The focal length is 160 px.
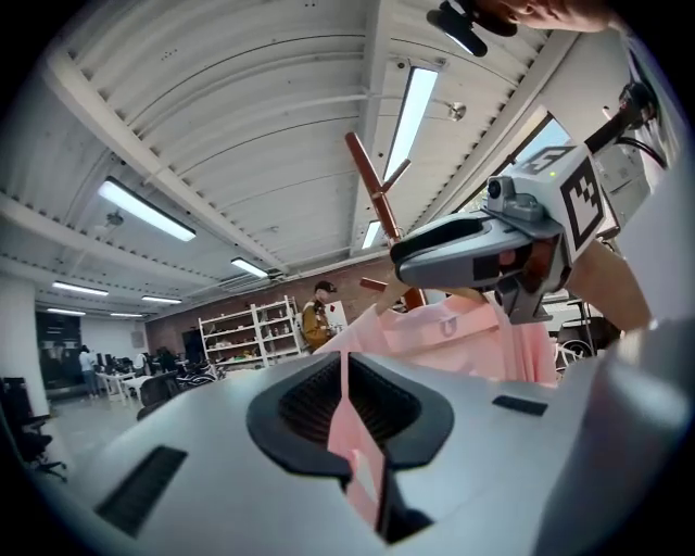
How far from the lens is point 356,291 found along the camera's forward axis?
432.9 cm

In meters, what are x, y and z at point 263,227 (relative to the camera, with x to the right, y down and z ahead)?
(-1.441, -0.835, 2.574)

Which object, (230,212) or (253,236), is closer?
(230,212)

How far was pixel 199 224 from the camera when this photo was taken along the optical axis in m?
1.790

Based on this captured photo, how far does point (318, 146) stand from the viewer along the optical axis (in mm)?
1447

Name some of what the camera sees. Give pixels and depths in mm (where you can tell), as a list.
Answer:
- garment (460,333)
- pink fabric (351,429)
- person (316,321)
- rack (380,206): 312 mm

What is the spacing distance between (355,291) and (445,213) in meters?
2.966

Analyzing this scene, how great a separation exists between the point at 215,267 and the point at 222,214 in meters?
2.084

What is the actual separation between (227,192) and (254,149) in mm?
691

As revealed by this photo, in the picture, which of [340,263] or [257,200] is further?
[340,263]

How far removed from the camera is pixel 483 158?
1788 millimetres

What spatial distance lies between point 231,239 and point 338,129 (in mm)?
2156

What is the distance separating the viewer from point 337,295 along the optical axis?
4.320m

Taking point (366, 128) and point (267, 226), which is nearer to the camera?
point (366, 128)

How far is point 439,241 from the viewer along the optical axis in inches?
5.80

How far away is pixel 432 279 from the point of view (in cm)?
11.7

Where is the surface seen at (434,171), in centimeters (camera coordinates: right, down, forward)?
(144.7, -175.2, 227.6)

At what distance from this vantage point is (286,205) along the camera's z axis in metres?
2.249
